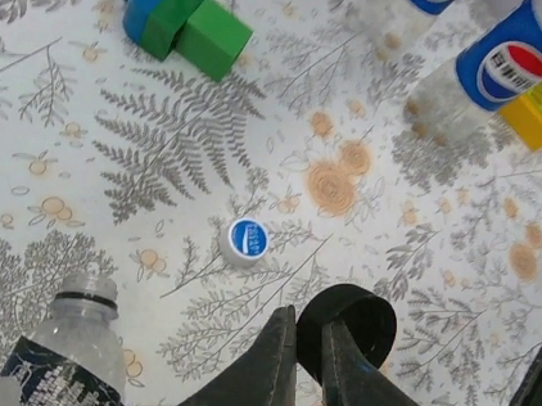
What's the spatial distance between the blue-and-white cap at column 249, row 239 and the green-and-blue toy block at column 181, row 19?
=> Roughly 151 mm
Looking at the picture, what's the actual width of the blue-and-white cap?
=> Roughly 32 mm
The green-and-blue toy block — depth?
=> Roughly 327 mm
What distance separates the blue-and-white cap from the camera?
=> Roughly 325 mm
